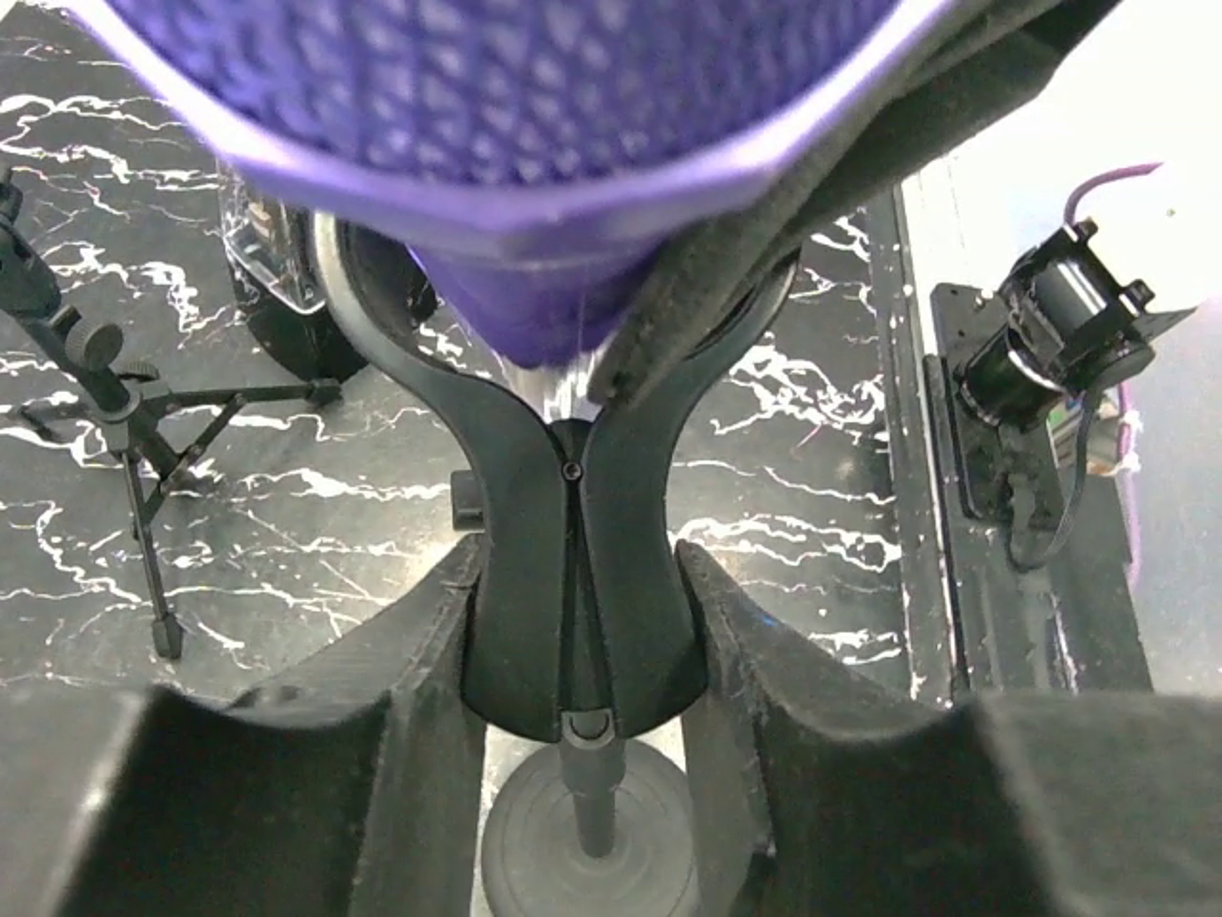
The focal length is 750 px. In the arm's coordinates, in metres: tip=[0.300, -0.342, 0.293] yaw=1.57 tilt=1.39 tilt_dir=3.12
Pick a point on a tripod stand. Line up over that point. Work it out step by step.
Tripod stand: pixel (128, 400)
Where the gripper would land: (527, 756)
Gap right in the image ≈ -0.201 m
Gap up in the image ≈ 0.142 m
Image right, in the arm's axes = (cos(yaw), sin(yaw)) = (cos(1.57), sin(1.57)) = (0.001, 1.000)
Image up, in the arm's axes = (-sin(yaw), cos(yaw)) = (-1.000, 0.001)
Move = gap right × image right + gap up × image up = -0.201 × (0.001, 1.000) + 0.142 × (-1.000, 0.001) = (-0.142, -0.201) m
New position = tip + move = (0.300, -0.342) + (-0.142, -0.201) = (0.158, -0.543) m
Distance to move = √((-0.142)² + (-0.201)²) = 0.246 m
Lined up already (within 0.02 m)? 0.246 ≥ 0.02, so no
